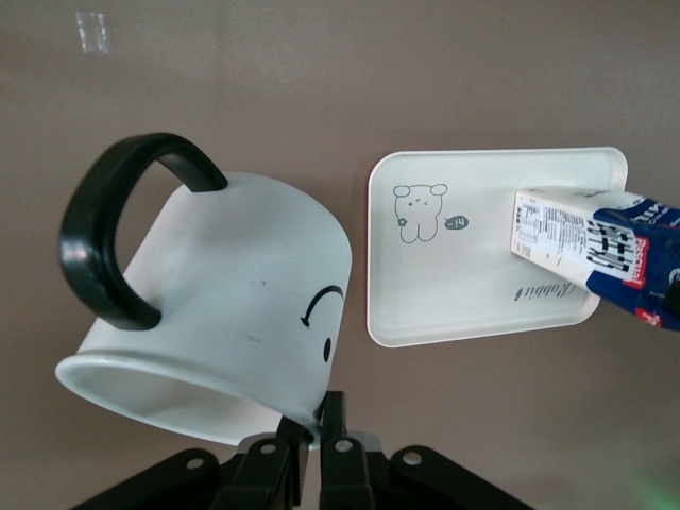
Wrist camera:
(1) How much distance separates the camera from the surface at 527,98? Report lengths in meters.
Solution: 0.422 meters.
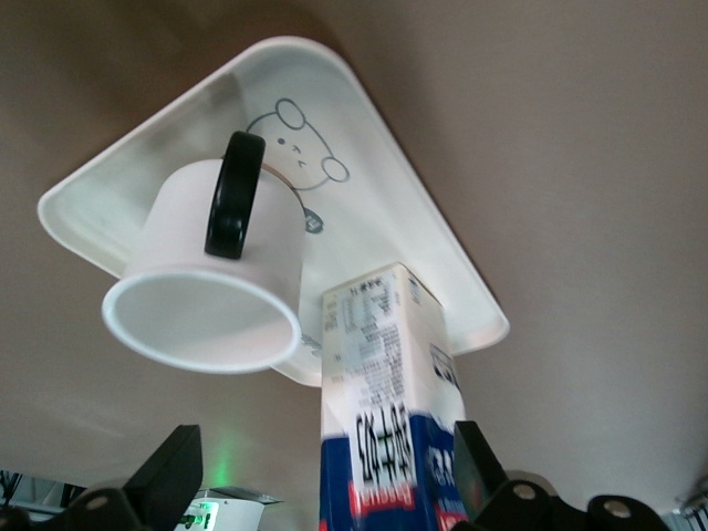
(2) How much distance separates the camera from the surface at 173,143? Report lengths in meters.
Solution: 0.228 meters.
